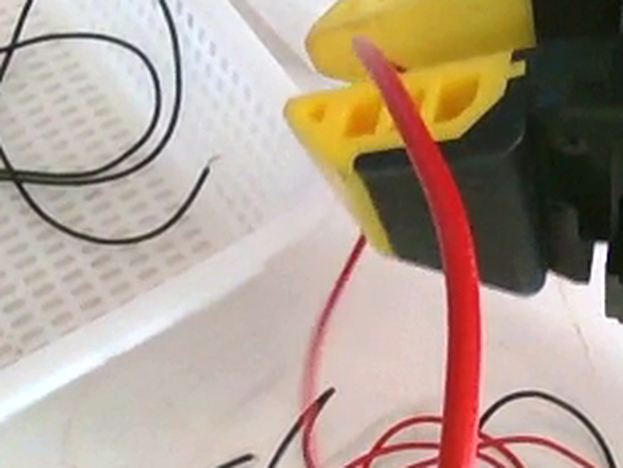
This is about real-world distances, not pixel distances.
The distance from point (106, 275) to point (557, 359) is 240 mm.
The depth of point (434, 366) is 463 mm.
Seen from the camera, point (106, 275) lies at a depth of 473 mm.
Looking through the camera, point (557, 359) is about 469 mm away.
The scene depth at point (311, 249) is 495 mm.
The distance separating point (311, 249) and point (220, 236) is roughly 49 mm.
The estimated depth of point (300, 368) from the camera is 459 mm.
